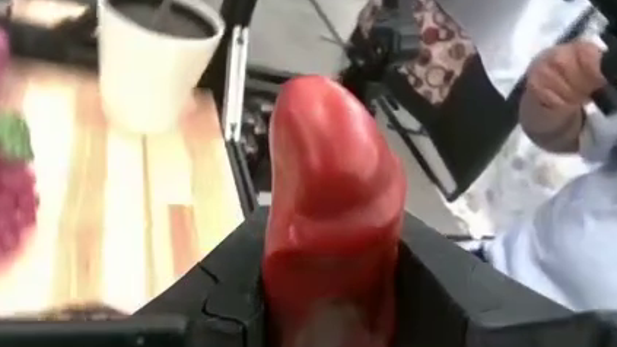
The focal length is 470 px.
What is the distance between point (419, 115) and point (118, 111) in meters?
2.474

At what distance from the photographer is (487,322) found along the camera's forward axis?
6.0 centimetres

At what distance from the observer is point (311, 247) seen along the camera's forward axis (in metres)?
0.075

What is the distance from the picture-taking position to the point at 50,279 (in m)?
0.369

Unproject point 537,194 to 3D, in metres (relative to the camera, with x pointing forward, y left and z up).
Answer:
(2.121, -0.986, -0.088)

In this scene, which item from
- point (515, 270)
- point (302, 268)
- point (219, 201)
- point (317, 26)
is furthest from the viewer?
point (317, 26)

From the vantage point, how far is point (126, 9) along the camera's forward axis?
49.5cm

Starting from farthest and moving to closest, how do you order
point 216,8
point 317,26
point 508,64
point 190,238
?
1. point 317,26
2. point 508,64
3. point 216,8
4. point 190,238

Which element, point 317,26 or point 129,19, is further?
point 317,26

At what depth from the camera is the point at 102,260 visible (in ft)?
1.313

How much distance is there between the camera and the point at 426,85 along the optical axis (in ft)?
9.043

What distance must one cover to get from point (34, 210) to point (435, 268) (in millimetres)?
392

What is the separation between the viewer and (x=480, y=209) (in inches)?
94.19

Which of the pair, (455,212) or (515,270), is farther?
(455,212)

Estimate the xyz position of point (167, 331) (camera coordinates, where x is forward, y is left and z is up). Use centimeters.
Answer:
(3.5, 1.1, -1.2)

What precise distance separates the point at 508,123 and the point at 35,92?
217.0 centimetres

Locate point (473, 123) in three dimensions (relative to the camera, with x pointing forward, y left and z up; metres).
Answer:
(2.476, -0.840, 0.262)

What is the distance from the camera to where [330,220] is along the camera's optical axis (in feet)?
0.245

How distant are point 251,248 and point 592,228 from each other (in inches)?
27.62

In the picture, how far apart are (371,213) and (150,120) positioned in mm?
492

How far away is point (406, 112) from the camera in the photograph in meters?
2.930

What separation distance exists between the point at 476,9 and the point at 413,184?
95.4 centimetres

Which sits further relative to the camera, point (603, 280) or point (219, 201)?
point (603, 280)
